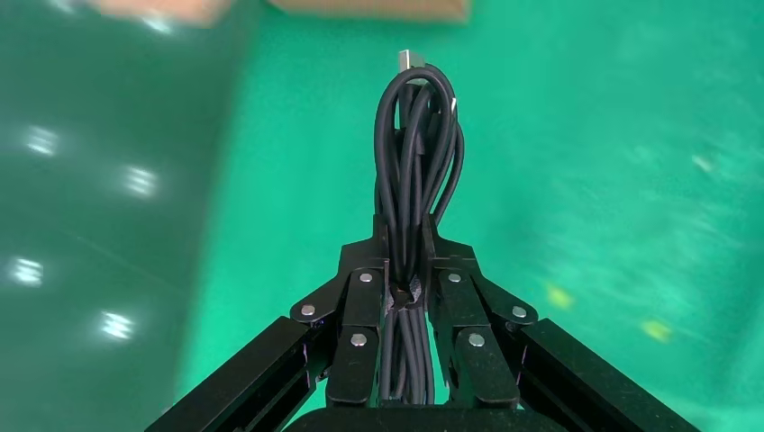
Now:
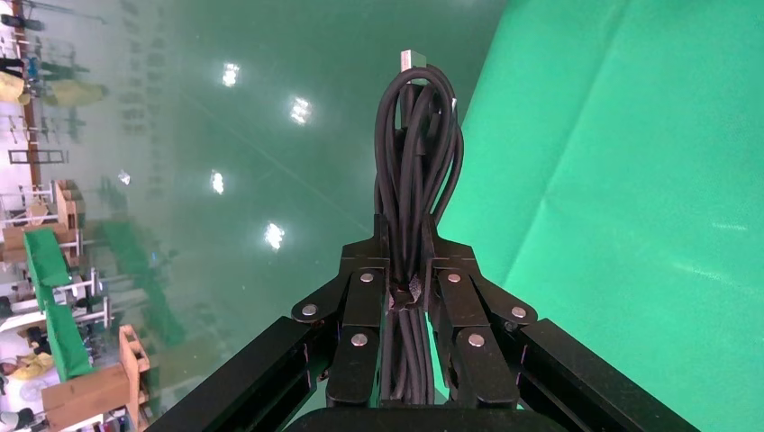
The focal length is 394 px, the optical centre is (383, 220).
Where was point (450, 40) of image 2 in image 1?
[199, 109]
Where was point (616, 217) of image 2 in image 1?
hidden
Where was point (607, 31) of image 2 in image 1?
[330, 98]
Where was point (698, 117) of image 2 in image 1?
hidden
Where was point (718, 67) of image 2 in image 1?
hidden
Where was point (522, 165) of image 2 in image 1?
[279, 232]
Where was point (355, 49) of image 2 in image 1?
[107, 120]
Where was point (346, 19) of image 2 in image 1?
[95, 89]
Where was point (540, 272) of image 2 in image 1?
hidden
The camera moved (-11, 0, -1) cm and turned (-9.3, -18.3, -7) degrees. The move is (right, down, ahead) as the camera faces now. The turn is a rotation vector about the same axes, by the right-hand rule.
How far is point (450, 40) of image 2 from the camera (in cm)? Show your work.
Match in image 1: (199, 109)
Lens distortion: small
Corrected for the turn = (199, 109) rotated by (9.3, 18.3, 7) degrees = (348, 35)
Shift in x = 348 − 450 = -102 px
Pixels from centre = 348 − 383 = -35 px
Depth = (focal length × move right − pixels from centre × move ahead) / shift = (394 × (-11) − (-35) × (-1)) / (-102) = (-4334 − 35) / (-102) = -4369 / (-102) = 42.8 cm
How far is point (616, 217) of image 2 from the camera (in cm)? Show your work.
Match in image 1: hidden, so can't triangulate
Depth by eye ≈ 33.0 cm
